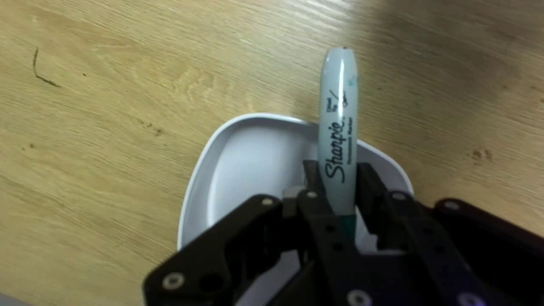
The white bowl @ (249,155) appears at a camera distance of 0.294 metres.
